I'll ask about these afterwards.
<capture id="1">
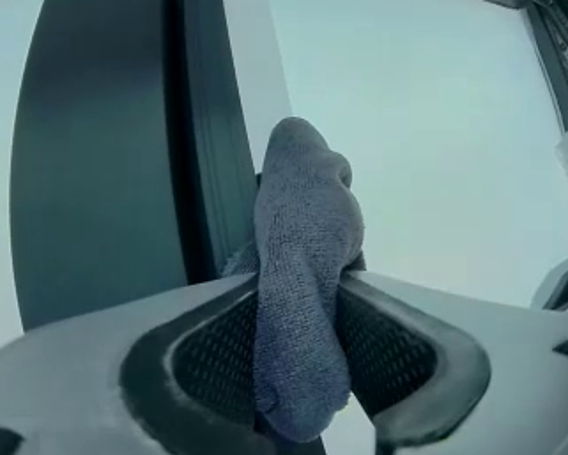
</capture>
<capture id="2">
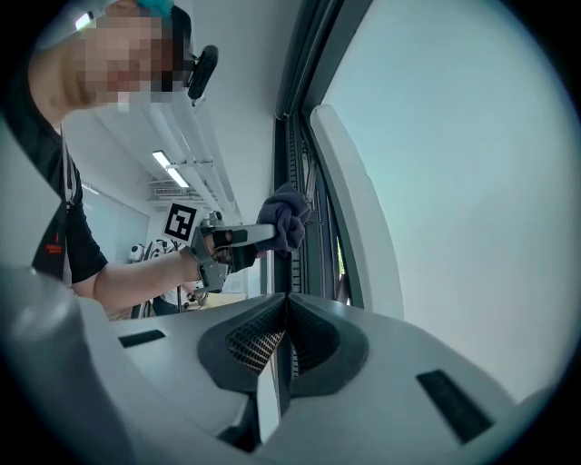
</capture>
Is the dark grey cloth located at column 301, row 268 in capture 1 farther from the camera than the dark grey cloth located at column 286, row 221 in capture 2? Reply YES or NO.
NO

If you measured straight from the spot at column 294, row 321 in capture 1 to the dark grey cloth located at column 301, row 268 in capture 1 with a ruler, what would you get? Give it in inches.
0.7 inches

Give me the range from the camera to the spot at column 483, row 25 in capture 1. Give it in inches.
13.7 inches

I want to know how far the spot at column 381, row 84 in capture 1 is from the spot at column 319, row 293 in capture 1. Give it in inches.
12.3 inches

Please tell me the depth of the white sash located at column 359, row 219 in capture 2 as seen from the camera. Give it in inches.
10.3 inches

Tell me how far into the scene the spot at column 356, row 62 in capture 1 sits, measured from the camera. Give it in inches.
11.3 inches

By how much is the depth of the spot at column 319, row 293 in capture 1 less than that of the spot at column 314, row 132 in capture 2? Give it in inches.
8.5 inches

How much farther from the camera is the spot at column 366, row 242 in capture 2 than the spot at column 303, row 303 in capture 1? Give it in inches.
6.2 inches

